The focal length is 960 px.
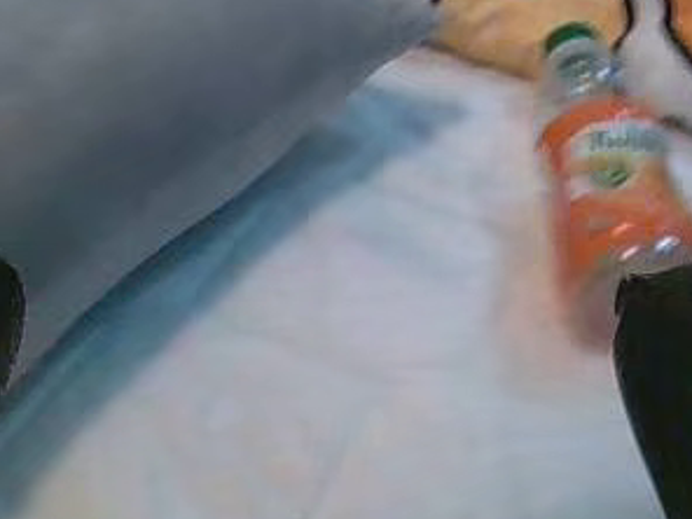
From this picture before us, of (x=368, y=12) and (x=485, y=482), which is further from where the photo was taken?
(x=368, y=12)

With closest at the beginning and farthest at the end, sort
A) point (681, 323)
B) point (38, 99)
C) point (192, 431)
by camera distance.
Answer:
point (681, 323)
point (38, 99)
point (192, 431)

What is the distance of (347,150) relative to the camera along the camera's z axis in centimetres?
48.0

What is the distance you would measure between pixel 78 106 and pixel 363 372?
0.153m

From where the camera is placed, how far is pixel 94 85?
0.330m

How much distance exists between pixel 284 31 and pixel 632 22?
0.186m

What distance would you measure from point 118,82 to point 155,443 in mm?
137

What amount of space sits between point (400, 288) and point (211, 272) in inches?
3.28

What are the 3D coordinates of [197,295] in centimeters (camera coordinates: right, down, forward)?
(-6.5, 1.6, 41.3)

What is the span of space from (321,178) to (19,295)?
14.31 inches

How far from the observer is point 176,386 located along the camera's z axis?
0.380 meters

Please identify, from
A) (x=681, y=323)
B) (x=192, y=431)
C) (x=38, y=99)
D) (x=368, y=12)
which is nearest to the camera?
(x=681, y=323)

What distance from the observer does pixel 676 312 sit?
93 mm

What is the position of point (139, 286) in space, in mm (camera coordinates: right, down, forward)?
(-92, 12, 417)

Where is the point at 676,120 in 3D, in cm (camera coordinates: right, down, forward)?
(15.2, -6.5, 46.1)

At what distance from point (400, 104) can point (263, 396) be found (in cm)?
19.4

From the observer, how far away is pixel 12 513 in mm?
341

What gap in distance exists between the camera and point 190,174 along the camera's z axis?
14.69 inches

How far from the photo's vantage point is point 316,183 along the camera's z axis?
1.519 feet

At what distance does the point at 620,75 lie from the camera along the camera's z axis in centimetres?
47.0

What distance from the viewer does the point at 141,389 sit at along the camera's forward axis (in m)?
0.379

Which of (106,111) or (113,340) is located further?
(113,340)

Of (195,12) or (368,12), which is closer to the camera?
(195,12)
